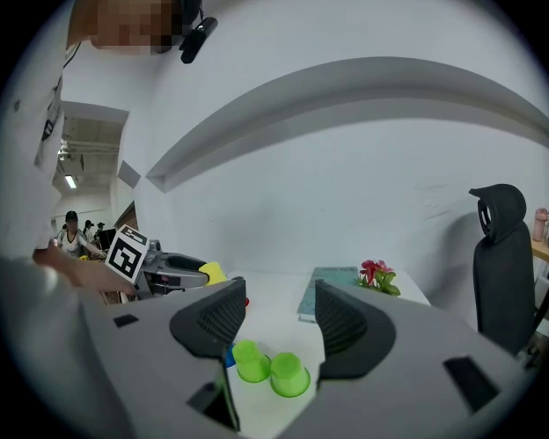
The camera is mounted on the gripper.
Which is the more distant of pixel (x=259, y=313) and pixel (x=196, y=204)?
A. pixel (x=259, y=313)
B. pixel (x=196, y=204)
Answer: B
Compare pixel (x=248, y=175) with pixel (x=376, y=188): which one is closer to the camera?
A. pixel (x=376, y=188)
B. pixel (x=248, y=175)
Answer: A
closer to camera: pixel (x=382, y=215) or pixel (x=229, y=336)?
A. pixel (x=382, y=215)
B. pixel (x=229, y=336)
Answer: B
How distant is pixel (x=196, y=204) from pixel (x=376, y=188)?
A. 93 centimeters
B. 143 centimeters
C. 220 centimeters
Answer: A
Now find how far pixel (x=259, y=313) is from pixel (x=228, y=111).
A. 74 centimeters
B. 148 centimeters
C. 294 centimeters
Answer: A
